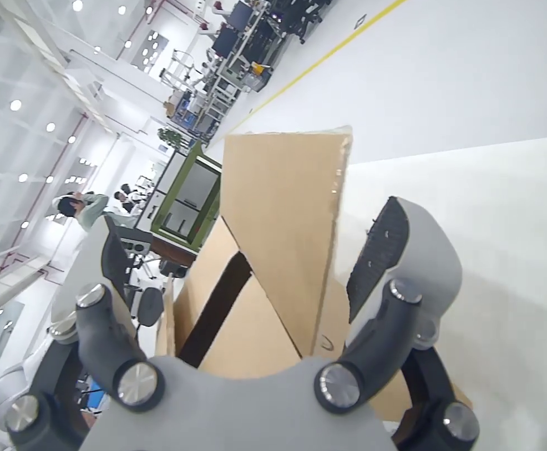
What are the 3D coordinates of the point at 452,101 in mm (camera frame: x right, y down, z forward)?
(833, -575, 1218)

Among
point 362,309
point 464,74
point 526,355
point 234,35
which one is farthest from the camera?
point 234,35

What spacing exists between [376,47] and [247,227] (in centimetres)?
244.3

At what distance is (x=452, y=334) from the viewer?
0.24m

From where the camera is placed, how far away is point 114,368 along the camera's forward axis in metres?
0.06

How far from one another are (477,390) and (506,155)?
20.9 cm

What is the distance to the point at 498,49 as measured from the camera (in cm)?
110.3

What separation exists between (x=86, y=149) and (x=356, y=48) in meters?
6.69

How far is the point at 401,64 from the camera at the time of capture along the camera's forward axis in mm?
1668

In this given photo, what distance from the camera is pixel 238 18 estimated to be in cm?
411.1

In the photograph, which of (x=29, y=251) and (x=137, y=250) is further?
(x=29, y=251)

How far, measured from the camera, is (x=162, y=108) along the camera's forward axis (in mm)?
5876

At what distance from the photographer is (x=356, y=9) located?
8.841 ft

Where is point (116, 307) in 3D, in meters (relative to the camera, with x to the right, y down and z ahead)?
(-0.047, 0.025, 0.077)

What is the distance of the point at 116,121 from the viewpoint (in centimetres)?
618.9

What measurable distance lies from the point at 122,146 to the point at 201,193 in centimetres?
564.6

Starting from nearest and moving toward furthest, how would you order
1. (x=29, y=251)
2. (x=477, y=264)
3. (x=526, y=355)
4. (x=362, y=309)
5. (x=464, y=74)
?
(x=362, y=309) → (x=526, y=355) → (x=477, y=264) → (x=464, y=74) → (x=29, y=251)

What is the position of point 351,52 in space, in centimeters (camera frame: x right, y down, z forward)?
(73.1, -161.2, 238.0)

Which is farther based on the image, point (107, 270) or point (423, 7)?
point (423, 7)

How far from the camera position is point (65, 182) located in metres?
5.94

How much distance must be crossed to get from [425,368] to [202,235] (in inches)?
78.12

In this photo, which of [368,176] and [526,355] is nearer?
[526,355]

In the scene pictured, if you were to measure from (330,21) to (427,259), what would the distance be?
13.723 feet
